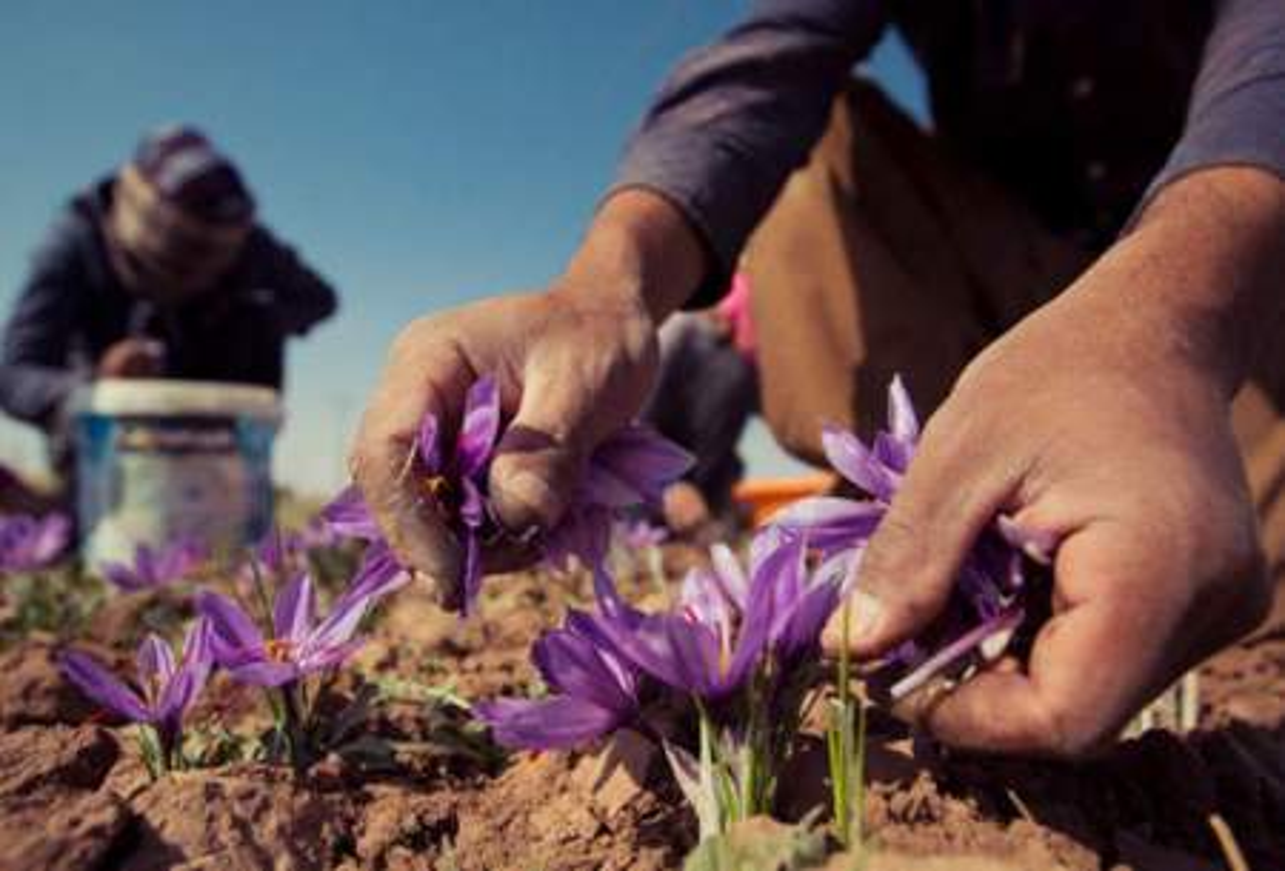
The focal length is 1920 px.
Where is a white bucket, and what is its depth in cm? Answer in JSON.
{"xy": [172, 464], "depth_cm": 276.4}
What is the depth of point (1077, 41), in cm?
210.3
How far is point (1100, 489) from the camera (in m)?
0.964
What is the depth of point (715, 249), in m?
1.603
